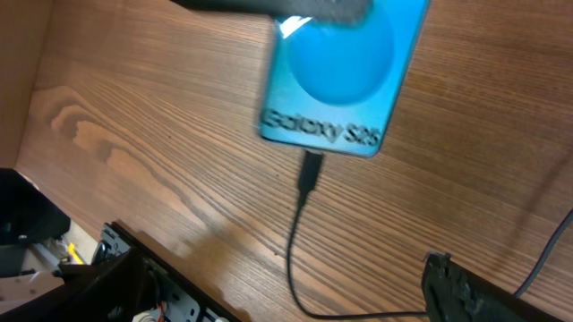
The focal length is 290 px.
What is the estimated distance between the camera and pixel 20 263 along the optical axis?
2.10 m

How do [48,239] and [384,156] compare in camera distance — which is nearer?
[384,156]

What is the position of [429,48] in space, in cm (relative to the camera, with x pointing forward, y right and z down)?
(29.8, 15.1, -11.5)

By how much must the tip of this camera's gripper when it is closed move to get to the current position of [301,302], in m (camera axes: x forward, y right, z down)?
(0.252, 0.021, 0.137)

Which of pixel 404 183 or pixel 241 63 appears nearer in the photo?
pixel 404 183

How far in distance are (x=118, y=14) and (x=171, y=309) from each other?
51.9 cm

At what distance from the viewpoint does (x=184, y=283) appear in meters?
0.41

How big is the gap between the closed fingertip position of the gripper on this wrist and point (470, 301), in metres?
0.05

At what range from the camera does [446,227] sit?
284 millimetres

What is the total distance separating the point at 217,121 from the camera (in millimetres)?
417

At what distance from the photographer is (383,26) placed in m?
0.13

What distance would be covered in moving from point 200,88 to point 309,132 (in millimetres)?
328

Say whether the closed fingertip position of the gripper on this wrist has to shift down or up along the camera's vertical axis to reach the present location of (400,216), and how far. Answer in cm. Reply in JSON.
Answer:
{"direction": "down", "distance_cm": 2.5}

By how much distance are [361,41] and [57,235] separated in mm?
2592

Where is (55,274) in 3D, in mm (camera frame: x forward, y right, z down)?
(309, -246, 123)

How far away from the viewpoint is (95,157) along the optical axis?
54.3 centimetres

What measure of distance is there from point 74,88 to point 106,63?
110 mm

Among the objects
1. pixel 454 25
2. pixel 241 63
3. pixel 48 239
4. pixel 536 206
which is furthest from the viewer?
pixel 48 239

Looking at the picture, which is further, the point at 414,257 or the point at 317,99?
the point at 414,257

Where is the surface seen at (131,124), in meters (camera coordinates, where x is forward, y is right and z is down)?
(0.501, -0.264, -0.061)

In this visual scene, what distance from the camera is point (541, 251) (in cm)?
25.1

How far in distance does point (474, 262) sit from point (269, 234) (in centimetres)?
22.2

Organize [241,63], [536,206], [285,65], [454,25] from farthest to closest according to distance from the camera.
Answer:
[241,63], [454,25], [536,206], [285,65]

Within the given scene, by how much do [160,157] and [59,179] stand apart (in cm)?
30.0

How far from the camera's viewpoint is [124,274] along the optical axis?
8.4cm

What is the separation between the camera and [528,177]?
10.12 inches

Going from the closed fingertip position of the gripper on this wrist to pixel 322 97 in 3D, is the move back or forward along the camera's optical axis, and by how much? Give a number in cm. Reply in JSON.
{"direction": "forward", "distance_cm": 4.9}
